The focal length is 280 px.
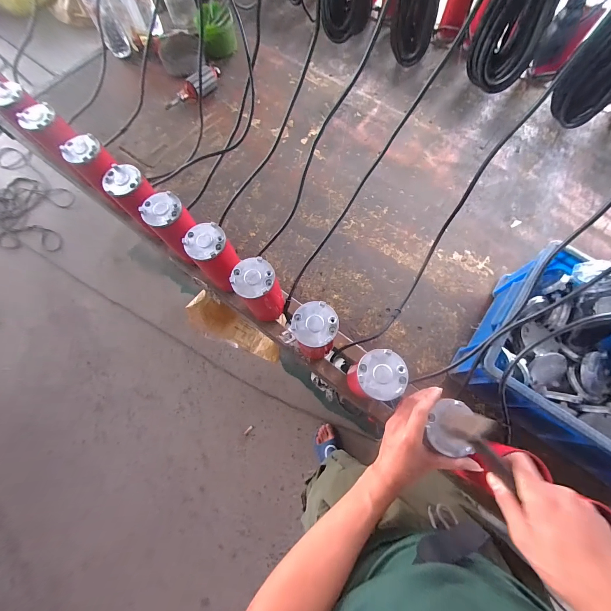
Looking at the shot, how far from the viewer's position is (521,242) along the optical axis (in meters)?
0.68

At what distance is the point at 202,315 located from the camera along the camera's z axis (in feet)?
3.90

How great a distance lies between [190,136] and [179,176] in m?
0.15

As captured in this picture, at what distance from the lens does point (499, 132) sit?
79.7 cm

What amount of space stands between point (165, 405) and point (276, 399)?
55.2 centimetres

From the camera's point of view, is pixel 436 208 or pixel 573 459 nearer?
pixel 573 459

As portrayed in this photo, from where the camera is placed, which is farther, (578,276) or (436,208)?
(436,208)

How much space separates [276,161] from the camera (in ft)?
2.59

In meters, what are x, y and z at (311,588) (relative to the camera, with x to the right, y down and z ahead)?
(0.007, 0.327, 0.318)

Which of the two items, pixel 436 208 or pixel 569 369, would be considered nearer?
pixel 569 369

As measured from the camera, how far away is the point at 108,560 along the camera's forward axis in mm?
1180

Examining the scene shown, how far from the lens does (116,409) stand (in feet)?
4.27

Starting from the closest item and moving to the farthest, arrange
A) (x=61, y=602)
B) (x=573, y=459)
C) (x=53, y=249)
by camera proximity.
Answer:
(x=573, y=459), (x=61, y=602), (x=53, y=249)

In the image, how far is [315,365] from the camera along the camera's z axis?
0.59m

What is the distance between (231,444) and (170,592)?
1.942 ft

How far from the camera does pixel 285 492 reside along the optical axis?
1235mm

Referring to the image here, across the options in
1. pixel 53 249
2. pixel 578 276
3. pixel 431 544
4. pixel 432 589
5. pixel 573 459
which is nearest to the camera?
pixel 432 589

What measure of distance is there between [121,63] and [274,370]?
1.32 metres

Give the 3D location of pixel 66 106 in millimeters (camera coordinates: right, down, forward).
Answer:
(-855, -714, 986)

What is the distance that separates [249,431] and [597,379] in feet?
3.95

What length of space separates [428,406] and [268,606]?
0.30 m

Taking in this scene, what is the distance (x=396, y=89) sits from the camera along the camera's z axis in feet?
2.86

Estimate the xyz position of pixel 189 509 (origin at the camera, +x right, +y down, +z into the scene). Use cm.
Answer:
(-51.8, 90.7, 122.7)
